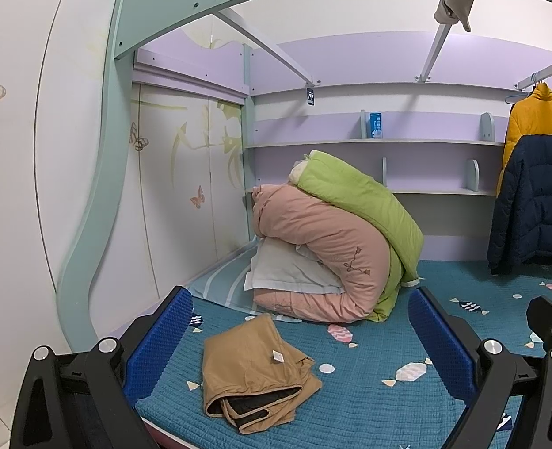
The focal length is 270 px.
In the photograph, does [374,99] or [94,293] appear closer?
[94,293]

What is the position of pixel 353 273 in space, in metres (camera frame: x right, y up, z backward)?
(0.250, -0.161, -0.850)

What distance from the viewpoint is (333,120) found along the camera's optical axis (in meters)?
1.32

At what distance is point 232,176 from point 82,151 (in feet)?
2.78

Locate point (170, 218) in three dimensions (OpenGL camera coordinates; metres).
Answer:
(-0.408, 0.019, -1.001)

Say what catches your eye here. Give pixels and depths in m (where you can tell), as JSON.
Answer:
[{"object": "hanging jacket", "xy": [542, 180]}, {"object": "tan garment", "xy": [252, 370], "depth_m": 0.576}, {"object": "teal mattress", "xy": [367, 428], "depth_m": 0.458}]

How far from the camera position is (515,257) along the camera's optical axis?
797 mm

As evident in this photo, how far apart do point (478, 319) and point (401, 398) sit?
0.47m

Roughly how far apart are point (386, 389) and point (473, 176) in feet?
3.34

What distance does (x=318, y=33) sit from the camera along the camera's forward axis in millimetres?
1208

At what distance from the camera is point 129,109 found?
2.374 feet

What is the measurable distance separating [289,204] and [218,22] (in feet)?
3.26

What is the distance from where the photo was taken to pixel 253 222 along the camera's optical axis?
1072 millimetres

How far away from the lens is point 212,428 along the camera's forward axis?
48.8 cm

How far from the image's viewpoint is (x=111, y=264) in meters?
0.75

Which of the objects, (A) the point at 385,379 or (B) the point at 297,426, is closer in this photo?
(B) the point at 297,426

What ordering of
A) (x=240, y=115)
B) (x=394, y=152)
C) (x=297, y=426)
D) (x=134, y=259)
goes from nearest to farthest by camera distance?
(x=297, y=426), (x=134, y=259), (x=394, y=152), (x=240, y=115)

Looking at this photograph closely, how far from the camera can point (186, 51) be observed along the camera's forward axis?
91.1 centimetres
